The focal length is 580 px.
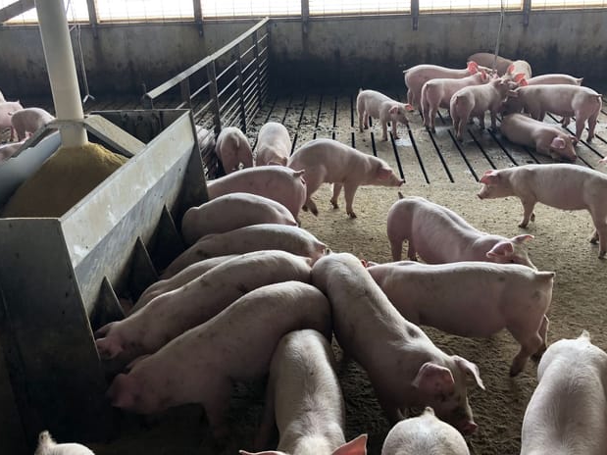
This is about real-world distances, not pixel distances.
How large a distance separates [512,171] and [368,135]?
8.12 ft

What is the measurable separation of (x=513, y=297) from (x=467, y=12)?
720cm

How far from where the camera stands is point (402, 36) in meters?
8.54

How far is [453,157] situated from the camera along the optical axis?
17.1 feet

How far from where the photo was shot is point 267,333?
2.00m

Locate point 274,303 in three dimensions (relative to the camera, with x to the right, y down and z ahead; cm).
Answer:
(-10, 27, 204)

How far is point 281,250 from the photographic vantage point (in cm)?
255

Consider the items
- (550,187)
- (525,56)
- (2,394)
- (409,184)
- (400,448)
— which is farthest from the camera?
(525,56)

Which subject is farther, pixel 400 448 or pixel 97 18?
pixel 97 18

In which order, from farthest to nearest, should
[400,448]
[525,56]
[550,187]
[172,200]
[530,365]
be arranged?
[525,56] → [550,187] → [172,200] → [530,365] → [400,448]

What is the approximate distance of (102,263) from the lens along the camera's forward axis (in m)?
2.08

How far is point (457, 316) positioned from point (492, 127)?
4127mm

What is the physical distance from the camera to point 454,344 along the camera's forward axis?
2562mm

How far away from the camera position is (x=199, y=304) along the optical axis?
216 cm

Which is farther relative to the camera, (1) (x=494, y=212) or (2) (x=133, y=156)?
(1) (x=494, y=212)

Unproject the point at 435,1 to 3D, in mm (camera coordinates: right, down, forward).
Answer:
(1985, -3389, 8707)

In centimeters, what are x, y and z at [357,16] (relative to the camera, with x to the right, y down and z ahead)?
(80, -312, 861)

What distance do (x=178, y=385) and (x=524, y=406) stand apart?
49.6 inches

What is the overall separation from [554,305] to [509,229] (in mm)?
946

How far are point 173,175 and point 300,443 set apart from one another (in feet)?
5.56

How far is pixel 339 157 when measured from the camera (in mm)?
4007

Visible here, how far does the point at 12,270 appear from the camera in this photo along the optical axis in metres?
1.71

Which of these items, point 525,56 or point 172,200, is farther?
point 525,56
